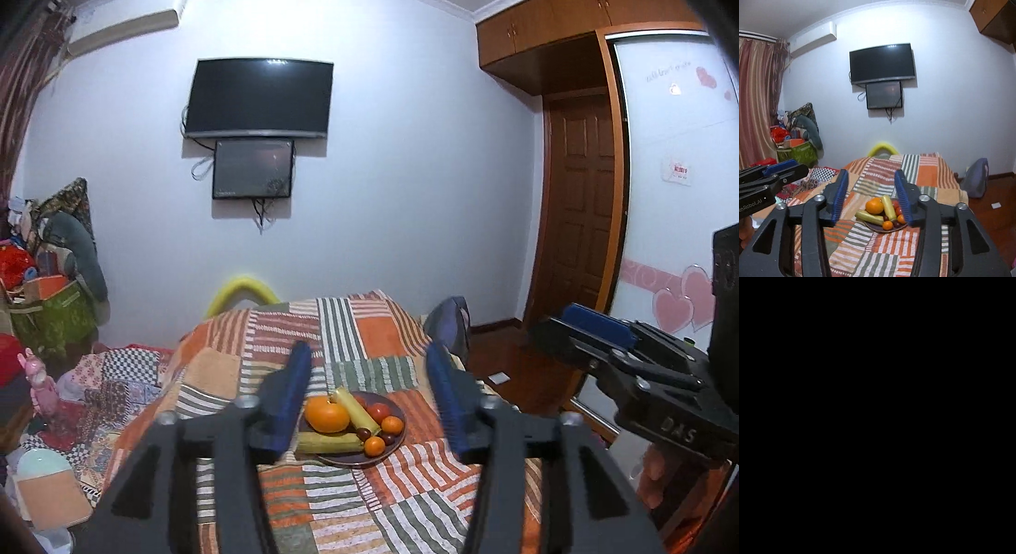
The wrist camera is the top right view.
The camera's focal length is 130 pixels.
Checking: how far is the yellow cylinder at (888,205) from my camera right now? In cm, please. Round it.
43 cm.
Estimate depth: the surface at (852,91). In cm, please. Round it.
151 cm.
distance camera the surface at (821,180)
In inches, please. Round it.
39 in.
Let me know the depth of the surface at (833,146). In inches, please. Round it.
69 in.
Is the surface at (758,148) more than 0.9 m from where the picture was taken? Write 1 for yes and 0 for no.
1
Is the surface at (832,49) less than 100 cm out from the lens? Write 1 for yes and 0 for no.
0
